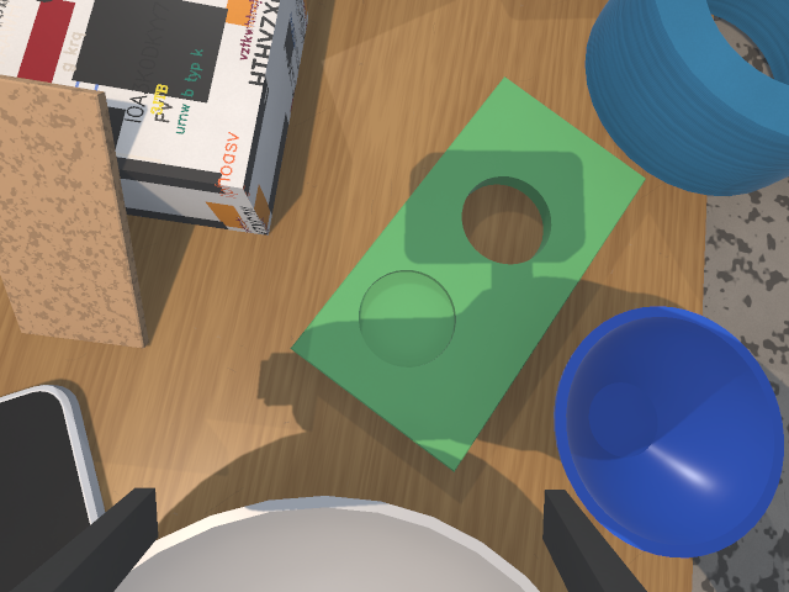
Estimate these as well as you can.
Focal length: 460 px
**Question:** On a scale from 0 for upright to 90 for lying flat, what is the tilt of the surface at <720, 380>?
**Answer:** About 36 degrees.

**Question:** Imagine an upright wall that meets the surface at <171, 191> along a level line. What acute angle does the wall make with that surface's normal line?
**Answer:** About 90 degrees.

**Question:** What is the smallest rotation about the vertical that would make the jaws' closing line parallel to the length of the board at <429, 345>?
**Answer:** About 54 degrees.

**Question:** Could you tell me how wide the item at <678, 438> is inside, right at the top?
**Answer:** About 0.07 m.

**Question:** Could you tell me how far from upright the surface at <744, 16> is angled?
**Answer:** About 0 degrees.

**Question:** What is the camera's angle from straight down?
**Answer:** About 12 degrees.

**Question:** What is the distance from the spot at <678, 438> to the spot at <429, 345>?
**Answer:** About 0.10 m.

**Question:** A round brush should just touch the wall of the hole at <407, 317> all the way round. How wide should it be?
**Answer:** About 0.04 m.

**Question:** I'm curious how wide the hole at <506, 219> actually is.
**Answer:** About 0.04 m.

